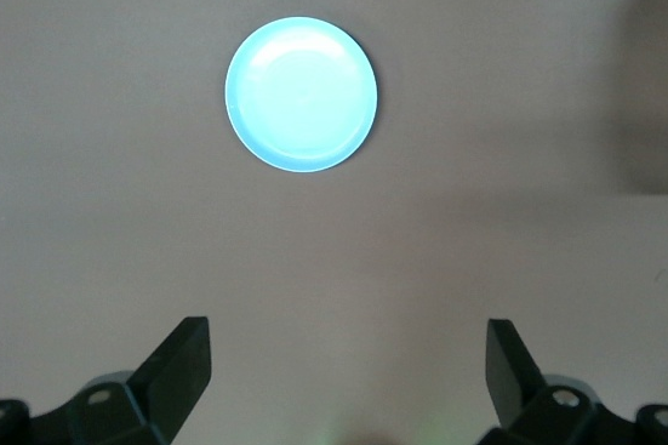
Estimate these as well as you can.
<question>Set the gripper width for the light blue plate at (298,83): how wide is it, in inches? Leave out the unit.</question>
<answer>7.2</answer>
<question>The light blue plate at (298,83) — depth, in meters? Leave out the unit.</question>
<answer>0.577</answer>
